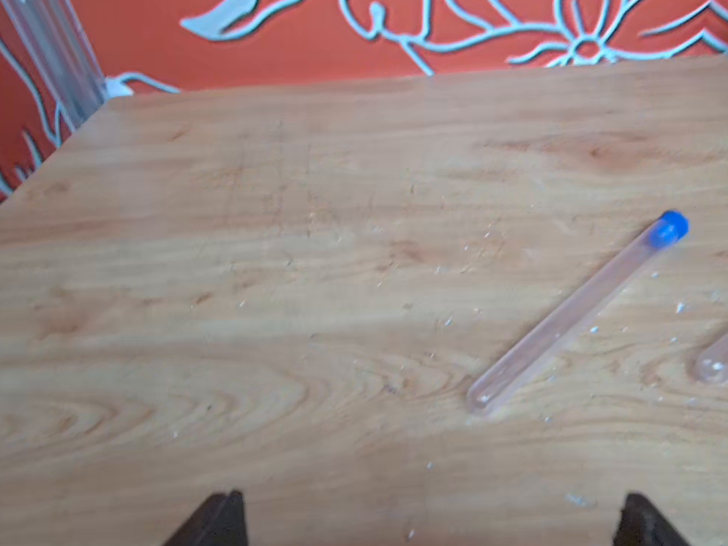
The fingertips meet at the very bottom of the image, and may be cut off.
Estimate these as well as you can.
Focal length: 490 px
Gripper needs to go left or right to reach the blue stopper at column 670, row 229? Right
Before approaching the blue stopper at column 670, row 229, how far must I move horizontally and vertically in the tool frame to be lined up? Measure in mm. Right 129 millimetres and down 28 millimetres
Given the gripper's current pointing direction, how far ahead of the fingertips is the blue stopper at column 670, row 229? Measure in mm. ~179 millimetres
